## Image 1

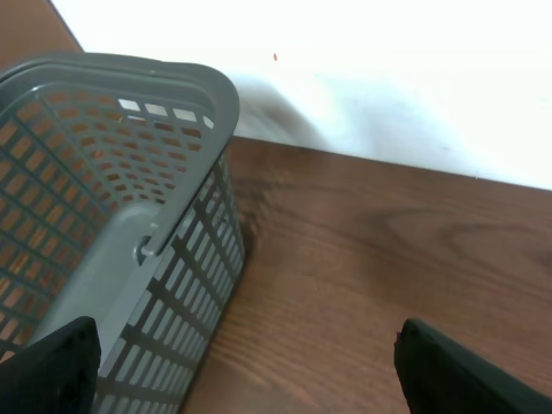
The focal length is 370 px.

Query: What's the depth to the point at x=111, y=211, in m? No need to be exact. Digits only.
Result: 0.55
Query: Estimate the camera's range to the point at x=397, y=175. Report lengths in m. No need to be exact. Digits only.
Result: 0.56
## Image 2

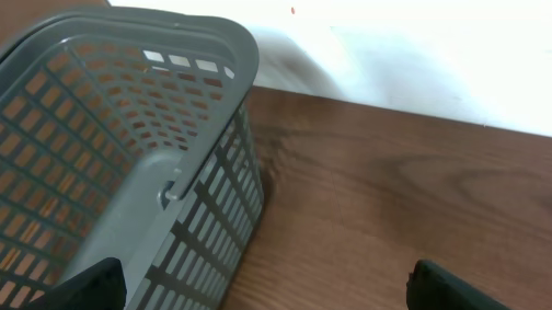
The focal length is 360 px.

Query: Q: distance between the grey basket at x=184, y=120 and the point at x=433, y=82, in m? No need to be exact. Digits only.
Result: 0.35
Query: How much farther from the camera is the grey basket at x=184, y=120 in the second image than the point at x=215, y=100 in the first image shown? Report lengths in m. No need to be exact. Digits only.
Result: 0.19
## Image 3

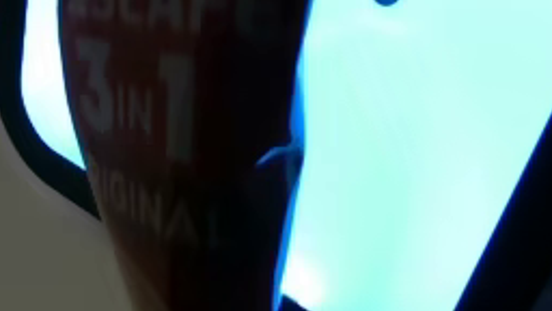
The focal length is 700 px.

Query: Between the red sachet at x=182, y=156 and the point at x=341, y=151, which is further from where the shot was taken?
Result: point at x=341, y=151
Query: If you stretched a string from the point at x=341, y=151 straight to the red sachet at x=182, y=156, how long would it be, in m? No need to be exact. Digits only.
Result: 0.03
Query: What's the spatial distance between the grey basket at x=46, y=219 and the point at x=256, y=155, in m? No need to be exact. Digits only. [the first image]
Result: 0.33
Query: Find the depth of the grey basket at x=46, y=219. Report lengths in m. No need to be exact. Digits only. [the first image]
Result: 0.45
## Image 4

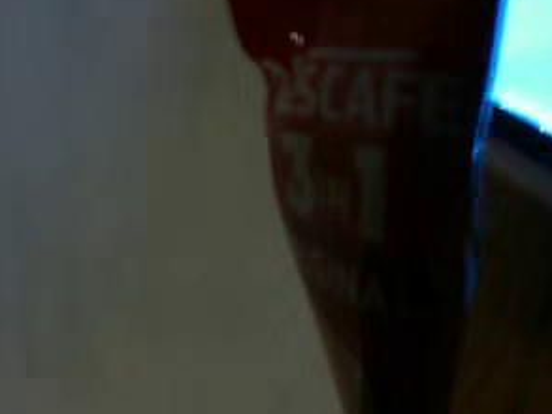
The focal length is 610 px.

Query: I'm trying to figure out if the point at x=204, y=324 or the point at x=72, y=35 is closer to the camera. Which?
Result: point at x=72, y=35
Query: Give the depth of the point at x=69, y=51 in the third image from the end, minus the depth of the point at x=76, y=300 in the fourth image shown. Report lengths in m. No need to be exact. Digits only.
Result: 0.20
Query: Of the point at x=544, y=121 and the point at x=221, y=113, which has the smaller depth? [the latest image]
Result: point at x=544, y=121
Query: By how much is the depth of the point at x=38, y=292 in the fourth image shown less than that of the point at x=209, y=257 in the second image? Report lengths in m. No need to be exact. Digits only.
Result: 0.14
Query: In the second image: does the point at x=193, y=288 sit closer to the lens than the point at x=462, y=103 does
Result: Yep.
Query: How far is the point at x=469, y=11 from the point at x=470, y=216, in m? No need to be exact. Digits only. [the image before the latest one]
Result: 0.02
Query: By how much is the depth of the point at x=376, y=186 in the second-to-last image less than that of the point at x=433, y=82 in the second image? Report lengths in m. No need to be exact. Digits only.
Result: 0.41
